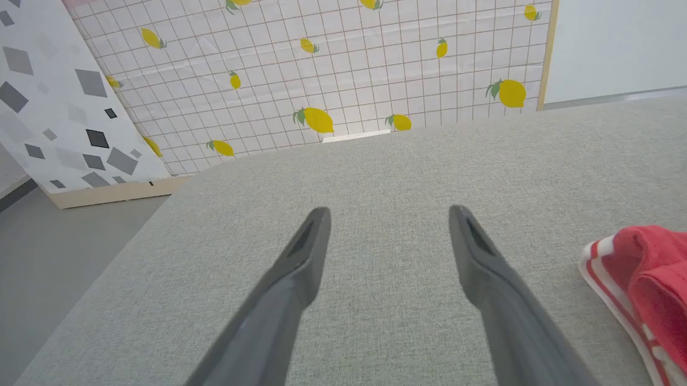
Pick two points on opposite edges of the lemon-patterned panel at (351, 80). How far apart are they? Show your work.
True span: about 125.4 cm
Edges: (116, 80), (540, 80)
Span in the image = 540 - 116 = 424 px
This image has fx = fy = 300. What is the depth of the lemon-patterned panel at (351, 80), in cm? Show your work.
Depth = focal length * true span / span in the image = 300 * 125.4 / 424 = 88.7 cm
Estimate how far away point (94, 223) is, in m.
1.07
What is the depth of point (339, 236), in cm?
25.8
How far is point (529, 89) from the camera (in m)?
0.88
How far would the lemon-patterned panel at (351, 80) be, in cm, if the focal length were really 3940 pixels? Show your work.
Depth = focal length * true span / span in the image = 3940 * 125.4 / 424 = 1165.3 cm
